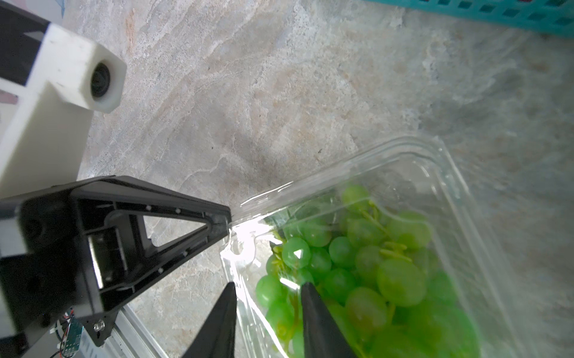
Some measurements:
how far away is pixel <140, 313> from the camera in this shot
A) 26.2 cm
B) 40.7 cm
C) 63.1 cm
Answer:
A
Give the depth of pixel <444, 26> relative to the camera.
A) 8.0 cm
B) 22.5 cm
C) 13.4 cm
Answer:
C
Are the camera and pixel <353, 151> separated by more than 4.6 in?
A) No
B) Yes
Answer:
B
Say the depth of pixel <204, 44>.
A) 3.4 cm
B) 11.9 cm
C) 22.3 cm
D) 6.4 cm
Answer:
C
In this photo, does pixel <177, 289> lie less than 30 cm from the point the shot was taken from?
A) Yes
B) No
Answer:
A
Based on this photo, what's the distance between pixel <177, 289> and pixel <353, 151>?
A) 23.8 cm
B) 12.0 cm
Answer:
A
